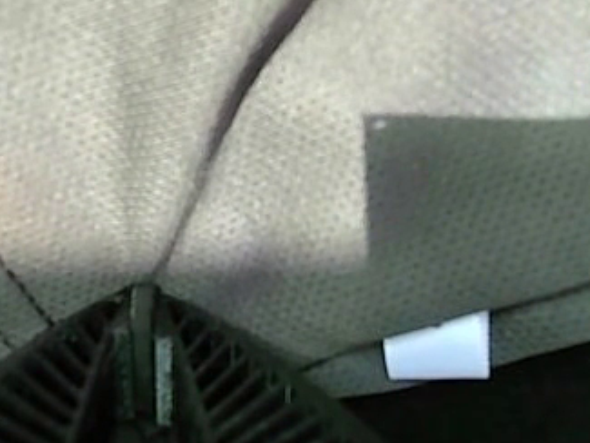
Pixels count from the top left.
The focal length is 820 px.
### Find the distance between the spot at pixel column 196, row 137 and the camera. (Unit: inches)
Roughly 4.9 inches from the viewpoint.

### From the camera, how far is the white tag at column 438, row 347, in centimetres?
About 13.5 centimetres.

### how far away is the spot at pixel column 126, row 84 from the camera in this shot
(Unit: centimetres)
Maybe 12.3 centimetres.

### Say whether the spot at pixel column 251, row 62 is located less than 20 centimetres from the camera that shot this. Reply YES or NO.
YES

